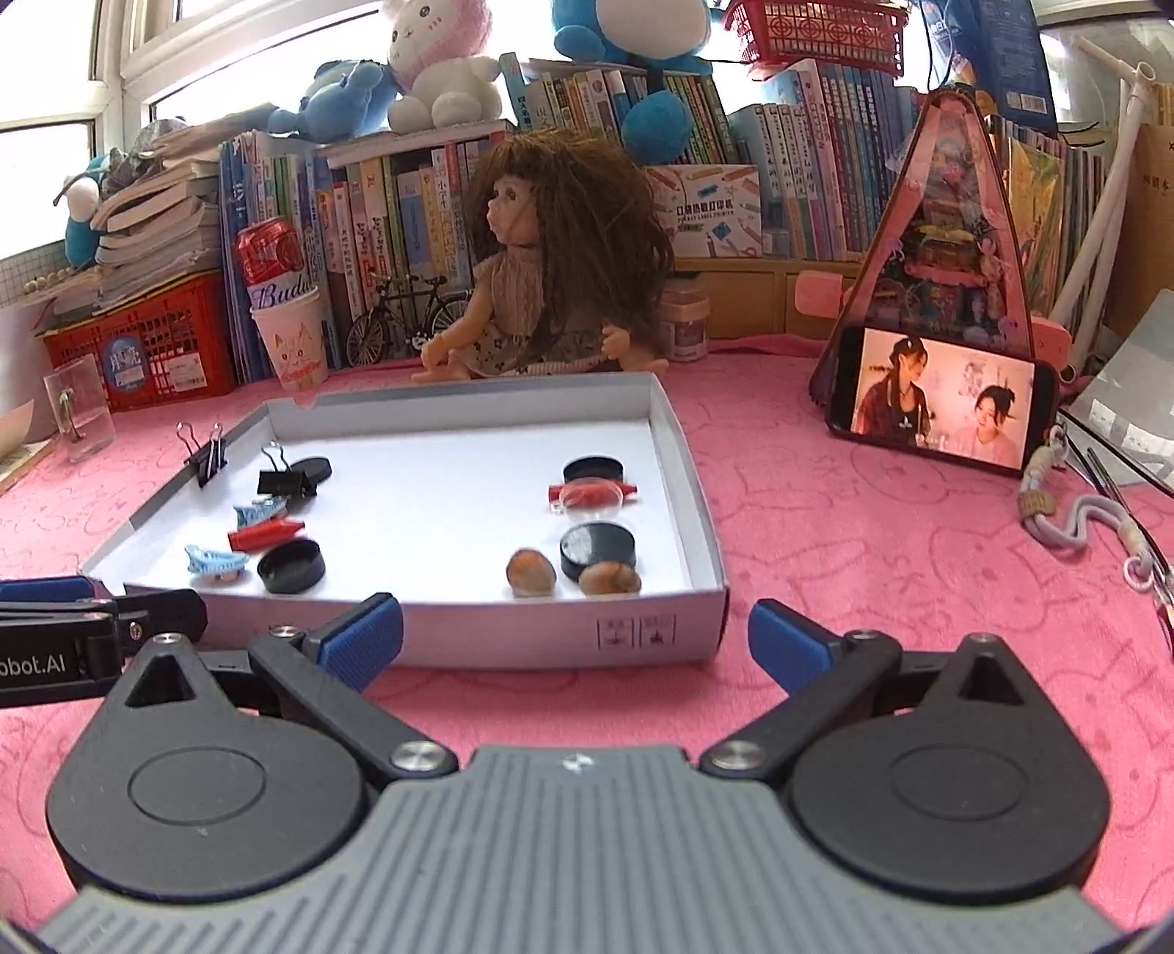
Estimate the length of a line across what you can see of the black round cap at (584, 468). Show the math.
Physical size ~ 3.4 cm
Opposite edges: (563, 469), (623, 468)
Size in pixels = sqrt((623 - 563)**2 + (469 - 468)**2) = 60 px
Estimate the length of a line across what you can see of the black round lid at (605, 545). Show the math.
Physical size ~ 3.4 cm
Opposite edges: (561, 557), (634, 538)
Size in pixels = sqrt((634 - 561)**2 + (557 - 538)**2) = 75 px
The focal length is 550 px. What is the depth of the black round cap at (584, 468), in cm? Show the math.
Distance = focal length * physical size / size in pixels = 550 * 3.4 / 60 = 31.2 cm
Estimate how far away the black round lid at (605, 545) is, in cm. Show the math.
Distance = focal length * physical size / size in pixels = 550 * 3.4 / 75 = 24.9 cm
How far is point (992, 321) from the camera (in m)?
0.29
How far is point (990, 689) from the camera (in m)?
0.07
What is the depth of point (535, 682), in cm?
18.5
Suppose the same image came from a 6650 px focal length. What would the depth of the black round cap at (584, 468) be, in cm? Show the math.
Distance = focal length * physical size / size in pixels = 6650 * 3.4 / 60 = 376.8 cm
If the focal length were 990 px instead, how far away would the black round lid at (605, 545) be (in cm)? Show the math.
Distance = focal length * physical size / size in pixels = 990 * 3.4 / 75 = 44.9 cm
